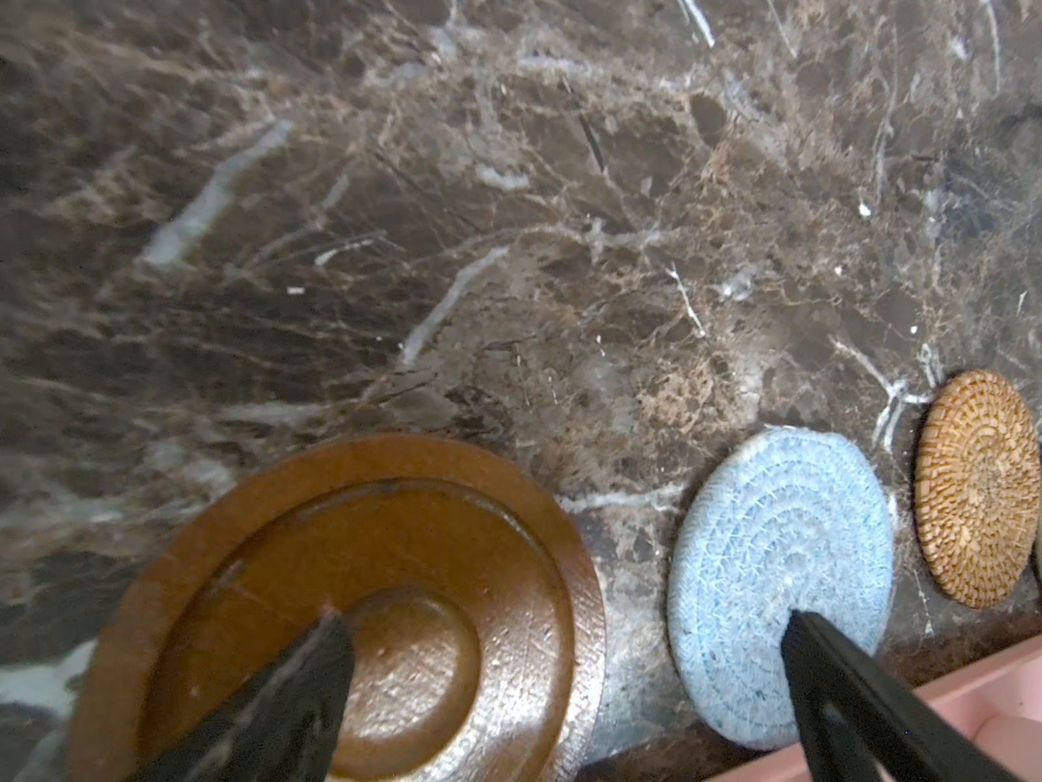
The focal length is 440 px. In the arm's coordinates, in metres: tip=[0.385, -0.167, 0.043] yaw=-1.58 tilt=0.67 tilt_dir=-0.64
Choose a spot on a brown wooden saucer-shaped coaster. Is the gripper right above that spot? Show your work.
Brown wooden saucer-shaped coaster: at (406, 530)
Spot straight below the gripper: (534, 602)
Error right in the image ≈ -0.032 m
Error up in the image ≈ 0.021 m
Image right, in the arm's axes = (cos(yaw), sin(yaw)) = (cos(-1.58), sin(-1.58)) = (-0.009, -1.000)
Image up, in the arm's axes = (-sin(yaw), cos(yaw)) = (1.000, -0.009)
Move = error right × image right + error up × image up = -0.032 × (-0.009, -1.000) + 0.021 × (1.000, -0.009) = (0.021, 0.032) m
Target = tip + move = (0.385, -0.167) + (0.021, 0.032) = (0.406, -0.135) m
Length of the move = √(0.021² + 0.032²) = 0.038 m
Lined up (within 0.02 m)? 0.038 ≥ 0.02, so no
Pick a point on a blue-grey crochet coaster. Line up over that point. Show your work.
Blue-grey crochet coaster: at (788, 535)
Spot straight below the gripper: (534, 602)
Error right in the image ≈ 0.097 m
Error up in the image ≈ 0.005 m
Image right, in the arm's axes = (cos(yaw), sin(yaw)) = (cos(-1.58), sin(-1.58)) = (-0.009, -1.000)
Image up, in the arm's axes = (-sin(yaw), cos(yaw)) = (1.000, -0.009)
Move = error right × image right + error up × image up = 0.097 × (-0.009, -1.000) + 0.005 × (1.000, -0.009) = (0.004, -0.097) m
Target = tip + move = (0.385, -0.167) + (0.004, -0.097) = (0.389, -0.264) m
Length of the move = √(0.004² + (-0.097)²) = 0.097 m
Already lined up (within 0.02 m)? 0.097 ≥ 0.02, so no
